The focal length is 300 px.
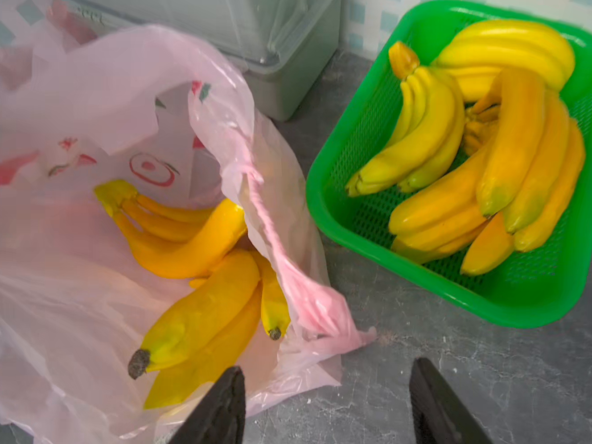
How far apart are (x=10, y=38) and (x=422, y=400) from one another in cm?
79.3

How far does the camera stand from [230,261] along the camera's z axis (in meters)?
0.308

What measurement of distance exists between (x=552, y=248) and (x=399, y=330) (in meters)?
0.175

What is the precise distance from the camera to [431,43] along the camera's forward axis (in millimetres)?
433

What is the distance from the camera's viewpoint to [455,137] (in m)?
0.348

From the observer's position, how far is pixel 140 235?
1.127 ft

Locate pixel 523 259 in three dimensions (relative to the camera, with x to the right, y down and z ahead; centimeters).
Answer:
(24.8, 3.8, 30.3)

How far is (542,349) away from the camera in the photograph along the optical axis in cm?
30.5

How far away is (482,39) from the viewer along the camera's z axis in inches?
13.91

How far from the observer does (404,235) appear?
12.23 inches

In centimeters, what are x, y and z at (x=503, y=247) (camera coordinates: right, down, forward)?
(21.8, 2.5, 29.4)

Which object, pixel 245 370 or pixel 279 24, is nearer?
pixel 245 370

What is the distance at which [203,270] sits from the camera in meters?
0.318

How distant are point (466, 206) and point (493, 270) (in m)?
0.099

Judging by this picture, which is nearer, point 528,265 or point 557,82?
point 528,265

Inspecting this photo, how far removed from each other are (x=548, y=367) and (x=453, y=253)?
5.72 inches

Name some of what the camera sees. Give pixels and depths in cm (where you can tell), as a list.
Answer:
- plastic bag (41, 286)
- green basket (505, 314): 24.2 cm
- desk (550, 401): 28.6 cm

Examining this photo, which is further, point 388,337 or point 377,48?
point 377,48
